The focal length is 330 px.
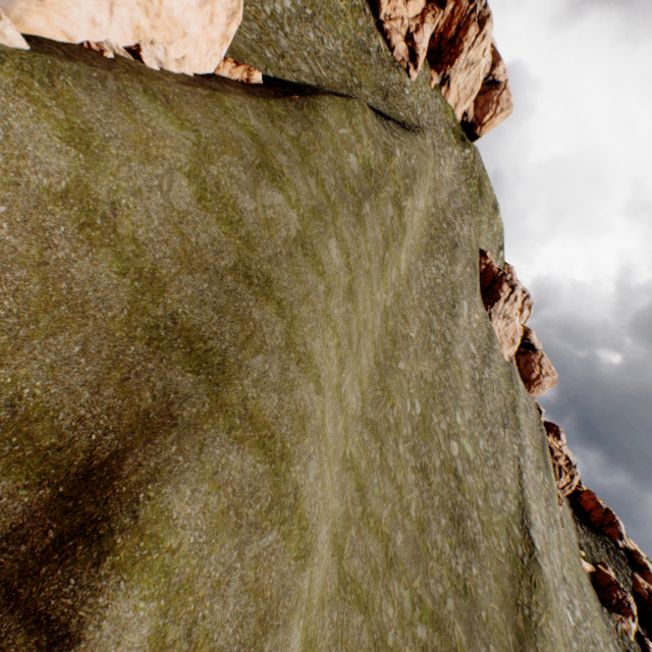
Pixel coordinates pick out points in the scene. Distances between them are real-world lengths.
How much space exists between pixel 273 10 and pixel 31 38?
2682 centimetres

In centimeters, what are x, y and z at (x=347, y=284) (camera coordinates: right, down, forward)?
(109, -204, 1616)

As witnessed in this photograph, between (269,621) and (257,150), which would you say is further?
(257,150)

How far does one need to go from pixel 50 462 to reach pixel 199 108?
445 inches

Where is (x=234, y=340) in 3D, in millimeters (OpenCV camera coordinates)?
(-2650, 429, 9477)

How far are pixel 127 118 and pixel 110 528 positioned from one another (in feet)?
32.4

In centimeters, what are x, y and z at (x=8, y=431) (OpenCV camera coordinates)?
(-591, 196, 607)

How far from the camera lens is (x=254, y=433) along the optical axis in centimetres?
889

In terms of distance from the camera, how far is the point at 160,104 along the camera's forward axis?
32.6 feet

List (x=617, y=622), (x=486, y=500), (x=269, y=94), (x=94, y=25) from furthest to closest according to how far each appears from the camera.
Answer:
(x=617, y=622)
(x=486, y=500)
(x=269, y=94)
(x=94, y=25)

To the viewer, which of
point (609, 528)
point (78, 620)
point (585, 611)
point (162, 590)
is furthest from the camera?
point (609, 528)

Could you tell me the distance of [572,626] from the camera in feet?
106

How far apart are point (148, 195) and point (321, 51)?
31846mm

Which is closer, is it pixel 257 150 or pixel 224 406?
pixel 224 406

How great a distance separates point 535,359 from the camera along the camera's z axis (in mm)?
53500

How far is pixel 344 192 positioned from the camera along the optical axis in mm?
17734

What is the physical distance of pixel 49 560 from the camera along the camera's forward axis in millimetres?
5582

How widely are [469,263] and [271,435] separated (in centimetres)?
4365

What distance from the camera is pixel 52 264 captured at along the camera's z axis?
7168mm

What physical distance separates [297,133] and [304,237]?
20.7 ft

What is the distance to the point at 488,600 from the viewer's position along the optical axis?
21.3 meters

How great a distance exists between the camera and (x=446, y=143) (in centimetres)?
5031

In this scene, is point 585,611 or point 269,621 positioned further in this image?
point 585,611
